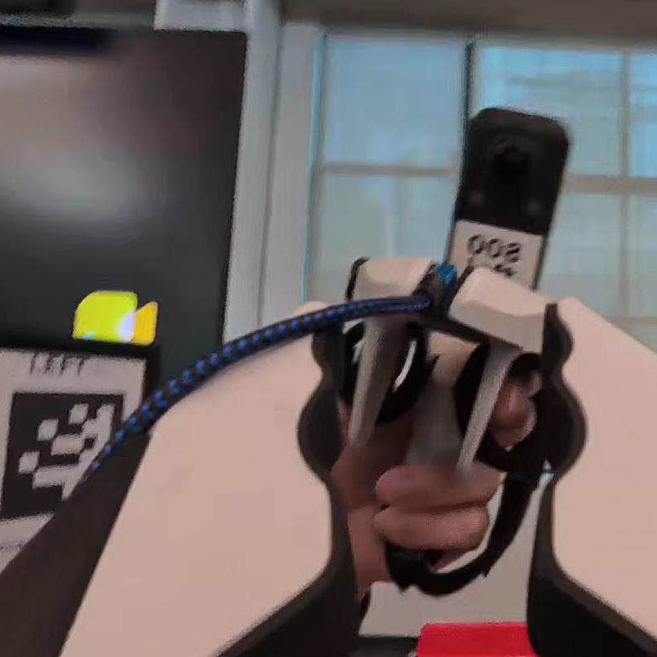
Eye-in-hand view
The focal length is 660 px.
**Determine whether pixel <562, 409> or pixel <342, 284> is closer to the camera.
[A] pixel <562, 409>
[B] pixel <342, 284>**
A

**Pixel <409, 498> closer than pixel <289, 601>?
[A] No
[B] Yes**
A

**Which one is more distant from the lens: pixel <478, 205> or pixel <430, 344>?
[A] pixel <478, 205>
[B] pixel <430, 344>**
A

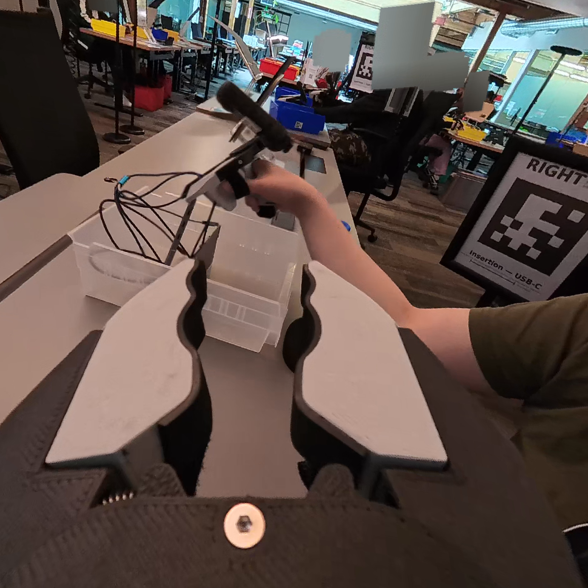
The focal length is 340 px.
**Determine whether pixel <420, 204> or pixel <135, 322> is closer to the camera.
[A] pixel <420, 204>
[B] pixel <135, 322>**
B

**Pixel <447, 535> closer than pixel <535, 299>?
[A] No
[B] Yes**
B

**Which one is more distant from the lens: pixel <164, 101> or pixel <451, 300>?
[A] pixel <451, 300>
[B] pixel <164, 101>**
B

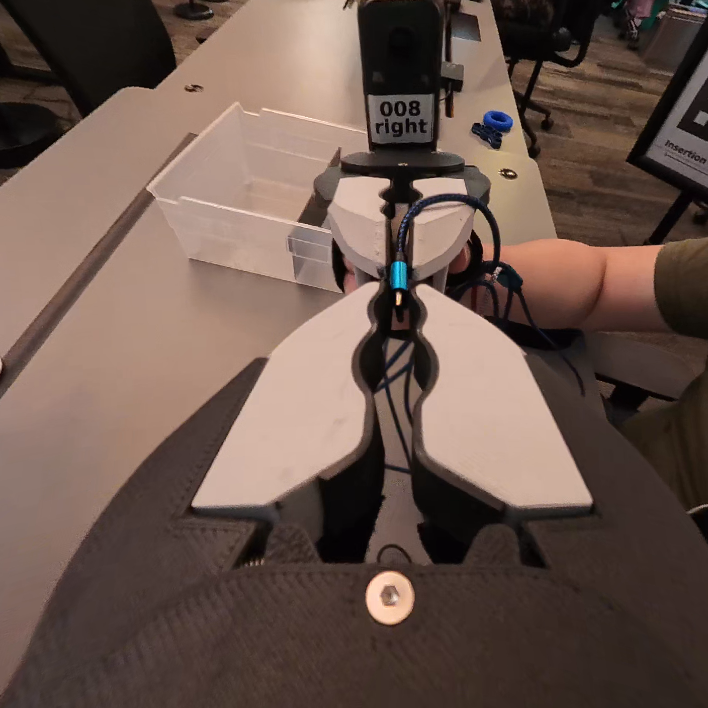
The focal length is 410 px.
**Determine whether pixel <104, 416> or pixel <163, 157> is closer to the camera.
[A] pixel <104, 416>
[B] pixel <163, 157>**
A

**Pixel <420, 431> closer than pixel <529, 12>?
[A] No
[B] Yes**
B

**Which one is more distant from the lens: pixel <223, 332> or pixel <50, 509>?
[A] pixel <50, 509>
[B] pixel <223, 332>**
B

